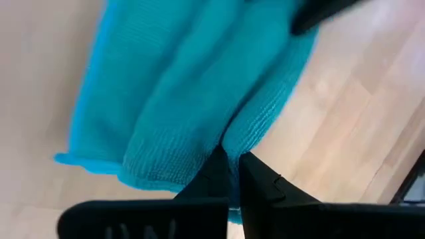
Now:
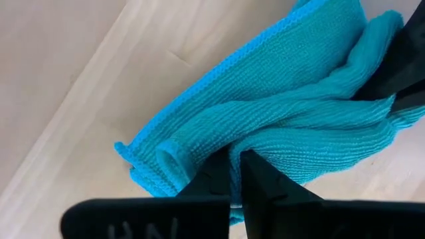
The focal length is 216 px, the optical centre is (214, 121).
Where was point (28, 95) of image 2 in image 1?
out of view
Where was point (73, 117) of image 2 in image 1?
out of view
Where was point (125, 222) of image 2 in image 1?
on the gripper
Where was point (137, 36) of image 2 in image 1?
out of view
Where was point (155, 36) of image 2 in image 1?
out of view
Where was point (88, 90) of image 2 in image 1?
out of view
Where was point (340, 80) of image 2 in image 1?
out of view
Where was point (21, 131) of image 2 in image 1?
out of view
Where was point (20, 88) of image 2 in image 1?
out of view
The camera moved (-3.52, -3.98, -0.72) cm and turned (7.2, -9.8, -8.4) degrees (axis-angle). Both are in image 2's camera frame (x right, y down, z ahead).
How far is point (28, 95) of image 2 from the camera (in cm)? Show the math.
Match in image 1: out of view, so can't triangulate
Estimated depth ≈ 9.4 cm
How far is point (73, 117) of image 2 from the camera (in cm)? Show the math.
Match in image 1: out of view, so can't triangulate
Estimated depth ≈ 10.0 cm
